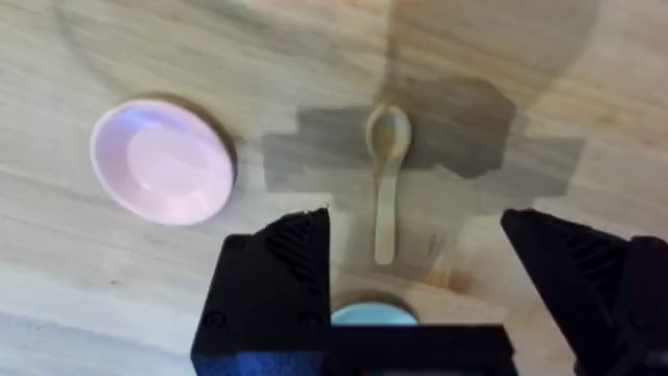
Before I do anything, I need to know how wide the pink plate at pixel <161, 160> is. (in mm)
79 millimeters
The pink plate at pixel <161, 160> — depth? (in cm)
22.2 centimeters
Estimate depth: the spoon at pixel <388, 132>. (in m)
0.215 meters
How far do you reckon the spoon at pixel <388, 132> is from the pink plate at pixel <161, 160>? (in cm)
13.3 centimeters
